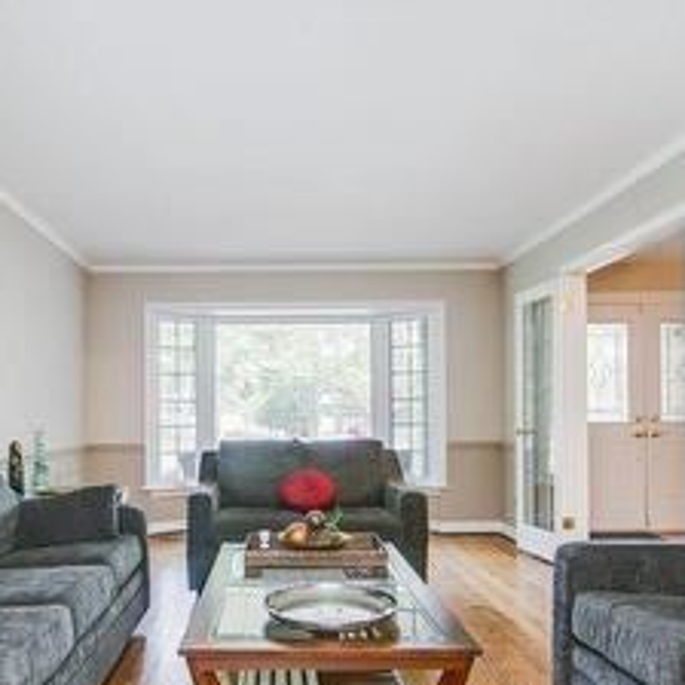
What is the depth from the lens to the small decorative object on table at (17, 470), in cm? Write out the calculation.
Opposite edges: (15, 439), (16, 494)
Physical size parallel to the image plane ≈ 30.3 cm
Size in pixels = √((16 - 15)² + (494 - 439)²) = 55 px
Focal length ≈ 740 px
Distance from the camera = focal length · physical size / size in pixels = 740 · 30.3 / 55 = 407.7 cm
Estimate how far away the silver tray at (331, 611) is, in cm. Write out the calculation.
Opposite edges: (265, 608), (396, 608)
Physical size parallel to the image plane ≈ 37.5 cm
Size in pixels = 396 - 265 = 131 px
Distance from the camera = focal length · physical size / size in pixels = 740 · 37.5 / 131 = 211.8 cm
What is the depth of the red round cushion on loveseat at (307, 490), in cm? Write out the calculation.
Opposite edges: (277, 490), (336, 490)
Physical size parallel to the image plane ≈ 35.7 cm
Size in pixels = 336 - 277 = 59 px
Distance from the camera = focal length · physical size / size in pixels = 740 · 35.7 / 59 = 447.8 cm
